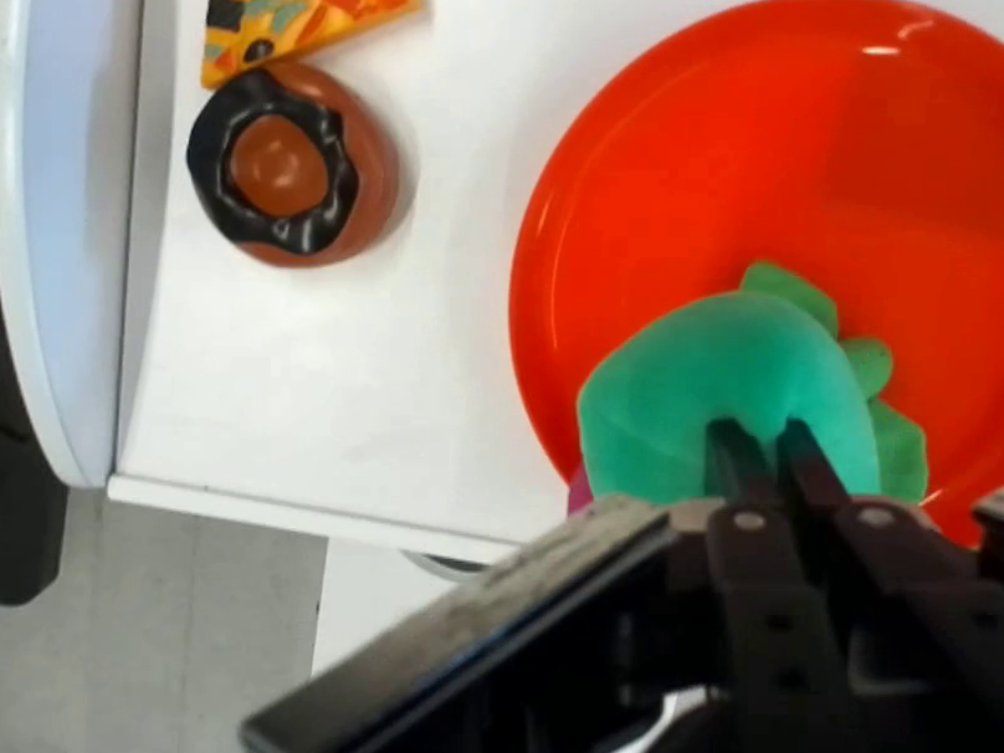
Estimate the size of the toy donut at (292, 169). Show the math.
Real size ≈ 5.6 cm
Opposite edges: (224, 236), (360, 100)
Size in pixels = √((360 - 224)² + (236 - 100)²) = 192 px
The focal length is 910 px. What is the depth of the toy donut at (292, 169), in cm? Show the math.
Depth = focal length · real size / size in pixels = 910 · 5.6 / 192 = 26.5 cm
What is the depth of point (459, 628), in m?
0.10
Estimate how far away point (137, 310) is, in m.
0.30
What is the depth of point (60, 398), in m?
0.27
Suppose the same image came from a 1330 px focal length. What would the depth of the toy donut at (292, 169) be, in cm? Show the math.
Depth = focal length · real size / size in pixels = 1330 · 5.6 / 192 = 38.8 cm
